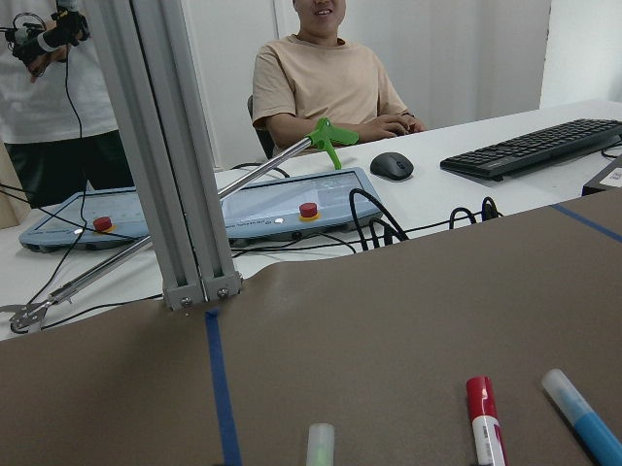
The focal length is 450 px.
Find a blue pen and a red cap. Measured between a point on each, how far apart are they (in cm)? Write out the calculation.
Blue pen: pixel (605, 447), depth ~ 24.0 cm
Red cap: pixel (480, 395), depth ~ 27.9 cm
Offset across the image ~ 5.5 cm
Depth offset = 27.9 - 24.0 = 3.9 cm
Total distance = sqrt(offset across the image**2 + depth offset**2) = sqrt(5.5**2 + 3.9**2) = 6.7 cm
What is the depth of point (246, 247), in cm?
73.2
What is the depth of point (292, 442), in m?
0.28
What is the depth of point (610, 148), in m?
0.95
